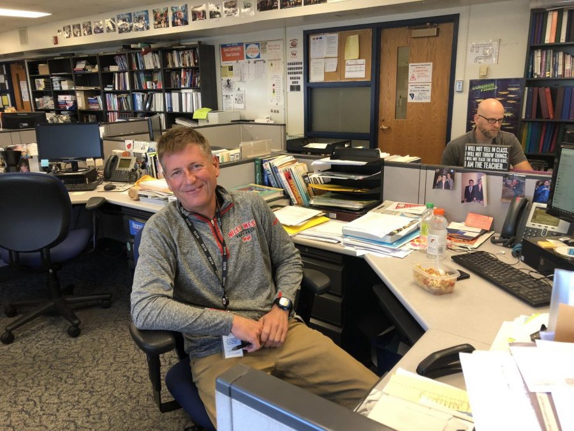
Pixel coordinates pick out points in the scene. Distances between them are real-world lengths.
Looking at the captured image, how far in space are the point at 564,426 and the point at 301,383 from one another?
91cm

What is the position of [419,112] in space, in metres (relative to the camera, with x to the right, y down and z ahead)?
(1.46, -1.14, 4.79)

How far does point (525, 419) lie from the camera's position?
2.13 feet

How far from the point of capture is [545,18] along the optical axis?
12.3ft

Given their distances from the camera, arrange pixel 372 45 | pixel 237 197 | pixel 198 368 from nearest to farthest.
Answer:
pixel 198 368 < pixel 237 197 < pixel 372 45

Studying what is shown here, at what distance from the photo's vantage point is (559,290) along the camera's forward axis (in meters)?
0.80

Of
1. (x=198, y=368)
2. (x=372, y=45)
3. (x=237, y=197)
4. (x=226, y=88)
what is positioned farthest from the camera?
(x=226, y=88)

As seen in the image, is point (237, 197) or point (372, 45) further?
point (372, 45)

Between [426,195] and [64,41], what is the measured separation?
24.0ft

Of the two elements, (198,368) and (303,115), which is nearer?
(198,368)

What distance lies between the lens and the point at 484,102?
3047 millimetres

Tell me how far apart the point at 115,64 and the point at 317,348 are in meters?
7.21

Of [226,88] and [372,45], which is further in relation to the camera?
[226,88]

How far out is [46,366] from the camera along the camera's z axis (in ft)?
7.54

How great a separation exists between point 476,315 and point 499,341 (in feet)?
0.58

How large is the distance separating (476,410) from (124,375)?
1946mm

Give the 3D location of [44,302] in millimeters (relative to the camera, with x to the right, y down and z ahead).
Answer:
(-1557, 561, 2787)

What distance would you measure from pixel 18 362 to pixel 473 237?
2.42m

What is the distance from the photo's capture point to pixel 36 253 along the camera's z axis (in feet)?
8.32

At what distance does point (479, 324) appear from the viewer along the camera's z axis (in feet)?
4.17

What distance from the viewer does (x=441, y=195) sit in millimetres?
2236

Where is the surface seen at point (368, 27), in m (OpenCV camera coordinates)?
(0.92, -2.10, 4.86)

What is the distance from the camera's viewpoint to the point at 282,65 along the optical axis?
5.63 metres
